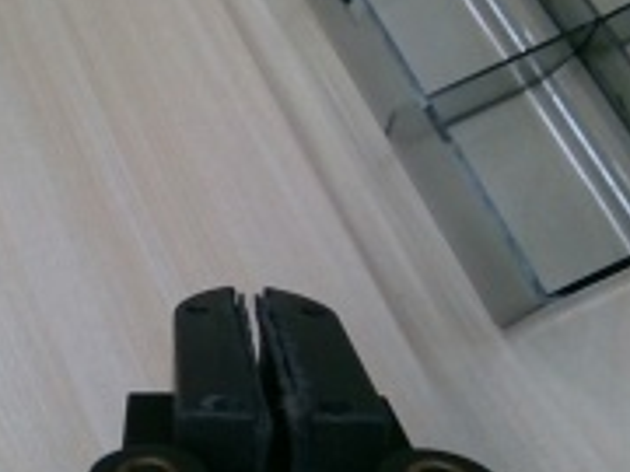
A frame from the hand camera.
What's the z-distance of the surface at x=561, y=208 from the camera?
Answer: ~23.0 centimeters
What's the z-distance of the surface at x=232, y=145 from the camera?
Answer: ~23.0 centimeters
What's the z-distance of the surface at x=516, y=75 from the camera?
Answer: ~23.2 centimeters
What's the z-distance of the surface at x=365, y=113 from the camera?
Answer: ~23.6 centimeters
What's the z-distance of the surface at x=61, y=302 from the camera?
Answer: ~21.0 centimeters
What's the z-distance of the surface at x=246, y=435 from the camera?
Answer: ~7.6 centimeters
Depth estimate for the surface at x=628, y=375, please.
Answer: ~21.8 centimeters
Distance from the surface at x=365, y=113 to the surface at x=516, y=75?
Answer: ~4.2 centimeters
